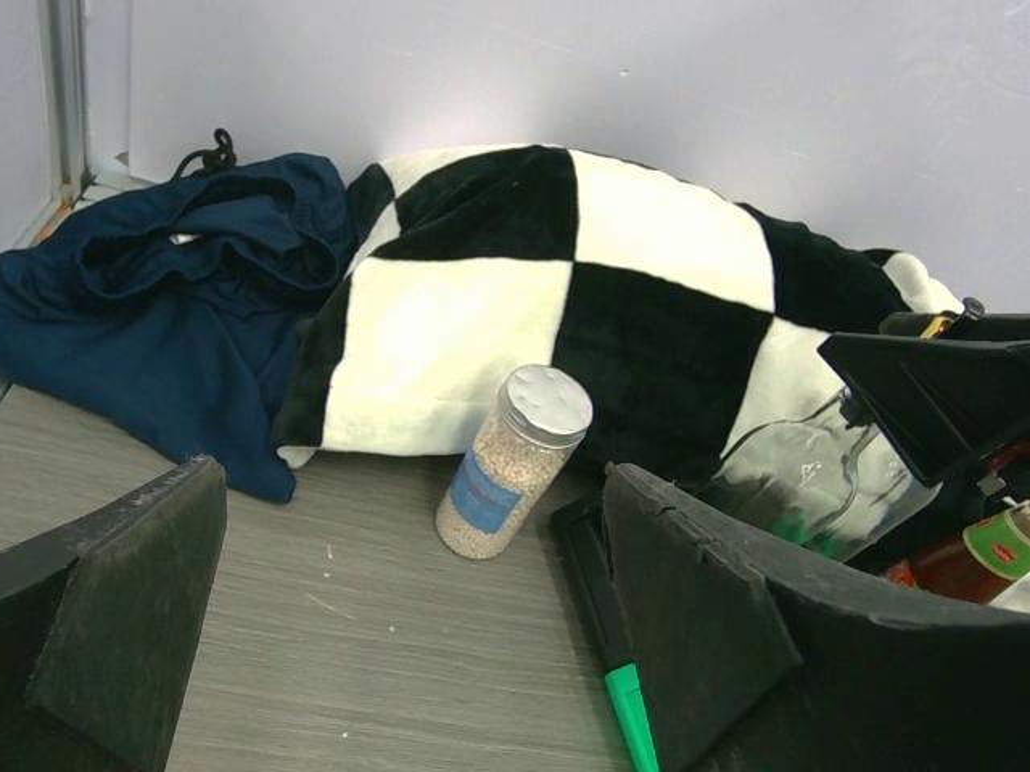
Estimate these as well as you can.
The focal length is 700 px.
(1) I'd like the distance from the camera to the shaker jar @ [536, 425]. Tell me briefly.
Solution: The distance from the camera to the shaker jar @ [536, 425] is 0.406 m.
(2) What's the shaker jar @ [536, 425]'s width? Tell me briefly.
Solution: The shaker jar @ [536, 425] measures 0.055 m across.
